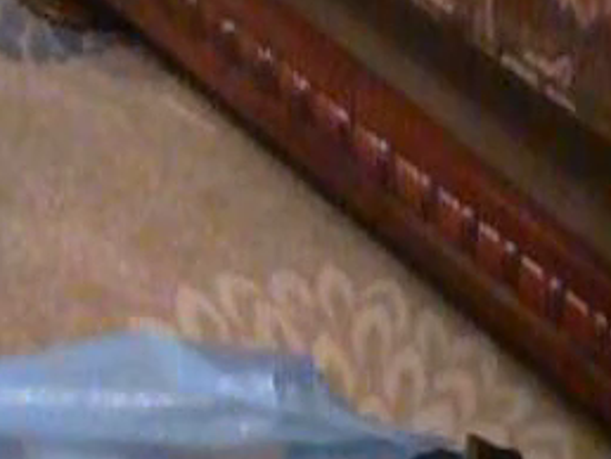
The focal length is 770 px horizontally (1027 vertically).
is point (474, 244) behind point (304, 225) depth-wise
No.
From the camera, how far is point (531, 138)?
56.3 centimeters.
Estimate how far point (323, 197) lies from point (164, 211) in the physical scene.
15.8 centimeters.
Distance between point (531, 138) and point (249, 244) please
27.7 centimeters.
Taking point (522, 29) as the reference, how far behind it is point (323, 197) in depth?
33.5 centimeters.
